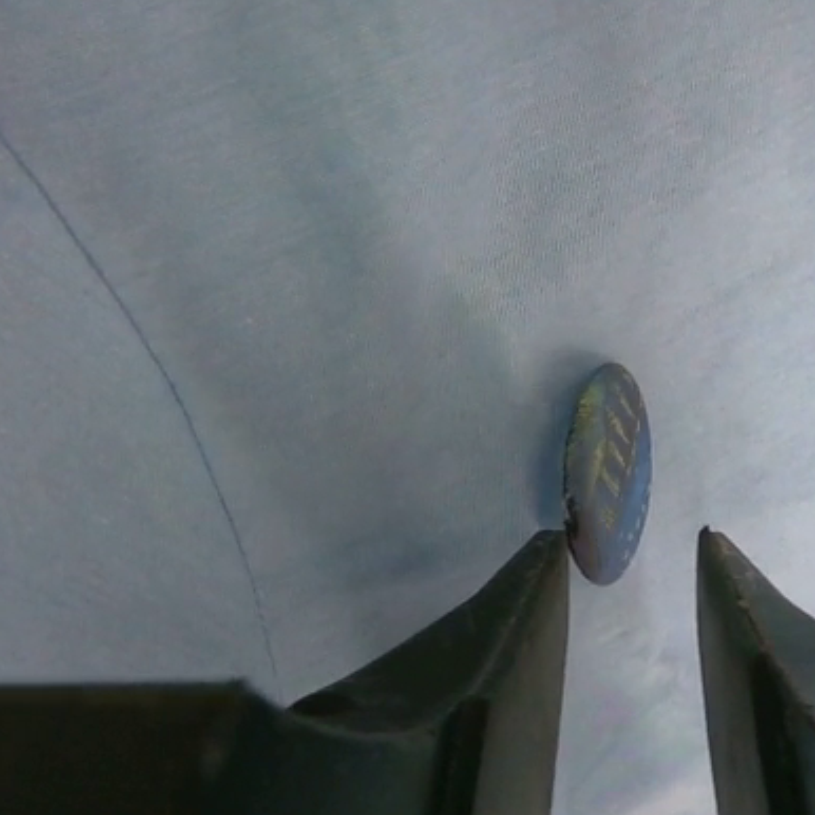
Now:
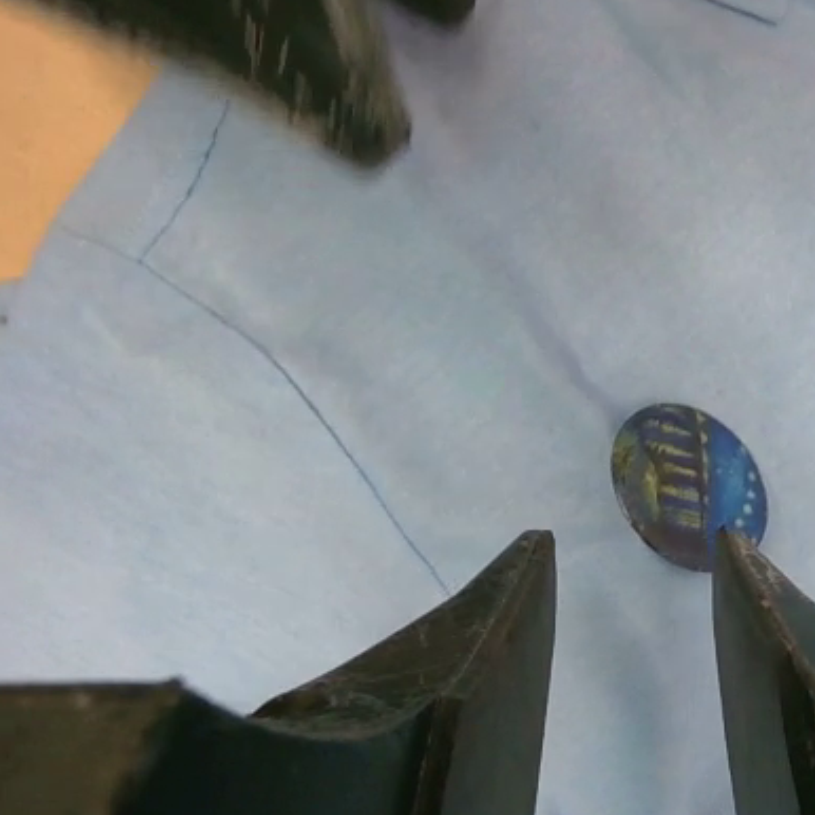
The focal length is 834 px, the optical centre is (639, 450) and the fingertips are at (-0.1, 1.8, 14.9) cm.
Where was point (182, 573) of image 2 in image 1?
out of view
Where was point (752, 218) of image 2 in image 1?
[771, 150]
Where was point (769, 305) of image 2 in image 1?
[752, 254]
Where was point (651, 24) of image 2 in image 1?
out of view
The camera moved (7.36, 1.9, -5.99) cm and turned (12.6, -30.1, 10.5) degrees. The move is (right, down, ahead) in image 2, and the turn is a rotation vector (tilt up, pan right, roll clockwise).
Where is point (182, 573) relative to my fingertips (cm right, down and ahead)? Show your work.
Match in image 1: out of view, so can't triangulate
Estimated depth ~ 19.9 cm
Right of the camera = (x - centre x) * depth / focal length = (182 - 639) * 19.9 / 834 = -10.9 cm
Down from the camera = (y - centre y) * depth / focal length = (573 - 450) * 19.9 / 834 = 2.9 cm
From the fingertips = (right, down, depth) - fingertips = (-10.9, 2.9, 19.9) - (-0.1, 1.8, 14.9) = (-10.8, 1.1, 5.0) cm
Between the fingers? no
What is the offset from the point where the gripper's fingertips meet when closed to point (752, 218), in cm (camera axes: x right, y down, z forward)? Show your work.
Match in image 1: (771, 150)
Lens distortion: small
Without the rotation = (771, 150) rotated by (-12.6, 30.1, -10.5) degrees = (1228, 235)
Shift in x = 1228 - 752 = 476 px
Pixels from centre = 1228 - 639 = 589 px
Depth = (focal length * move right - pixels from centre * move ahead) / shift = (834 * 7.36 - 589 * (-5.99)) / 476 = (6138.24 - (-3528.11)) / 476 = 9666.35 / 476 = 20.3 cm
Right of the camera = (x - centre x) * depth / focal length = (752 - 639) * 20.3 / 834 = 2.8 cm
Down from the camera = (y - centre y) * depth / focal length = (218 - 450) * 20.3 / 834 = -5.6 cm
From the fingertips = (right, down, depth) - fingertips = (2.8, -5.6, 20.3) - (-0.1, 1.8, 14.9) = (2.9, -7.4, 5.4) cm
Between the fingers? no
